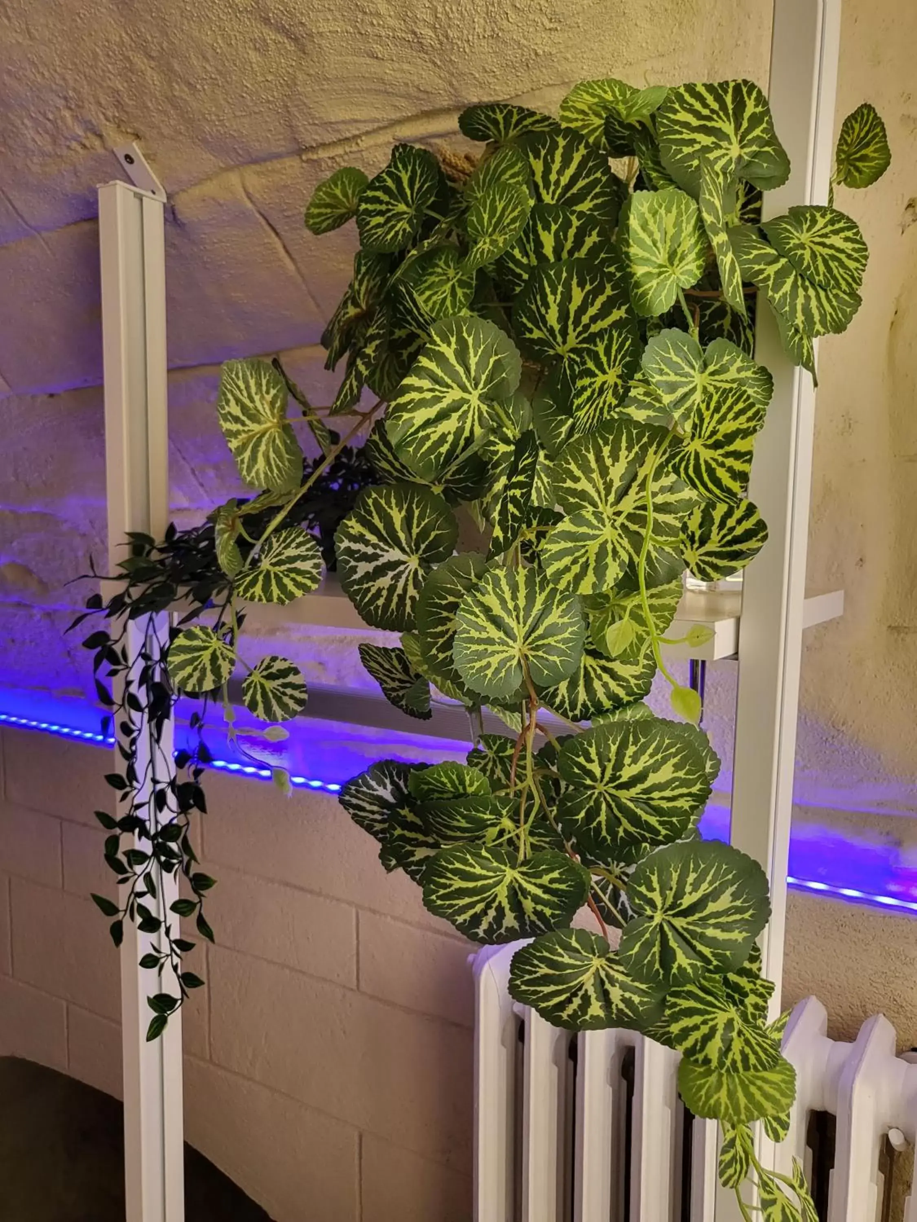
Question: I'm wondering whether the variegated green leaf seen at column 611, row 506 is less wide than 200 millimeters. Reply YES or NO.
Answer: YES

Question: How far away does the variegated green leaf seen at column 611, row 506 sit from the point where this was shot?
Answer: Estimated at 0.736 meters.

